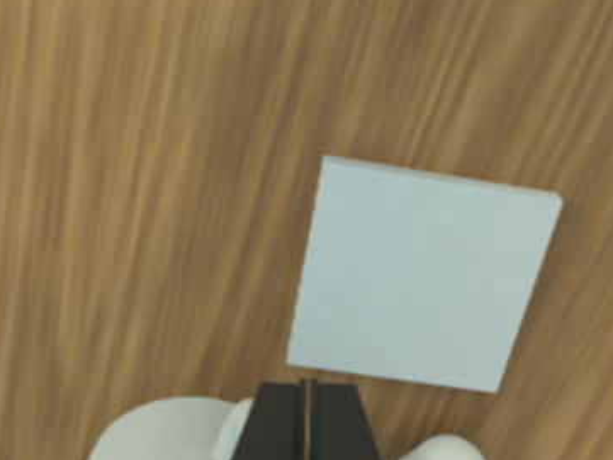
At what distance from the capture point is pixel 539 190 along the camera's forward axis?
0.20 metres

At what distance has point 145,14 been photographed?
0.18 meters

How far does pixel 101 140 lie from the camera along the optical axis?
19.7 centimetres

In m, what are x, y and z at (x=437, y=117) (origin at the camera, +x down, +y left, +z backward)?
(-0.033, -0.039, -0.192)

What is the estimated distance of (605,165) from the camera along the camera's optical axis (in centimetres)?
19.7

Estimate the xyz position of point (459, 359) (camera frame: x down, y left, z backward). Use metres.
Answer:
(0.043, -0.052, -0.222)

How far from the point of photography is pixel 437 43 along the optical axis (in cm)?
18.3

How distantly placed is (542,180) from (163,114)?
116 millimetres

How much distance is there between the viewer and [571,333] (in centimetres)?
22.4

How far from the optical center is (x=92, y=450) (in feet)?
0.82

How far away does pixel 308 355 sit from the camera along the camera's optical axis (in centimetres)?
22.3

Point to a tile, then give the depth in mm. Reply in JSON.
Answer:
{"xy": [416, 274], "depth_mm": 208}
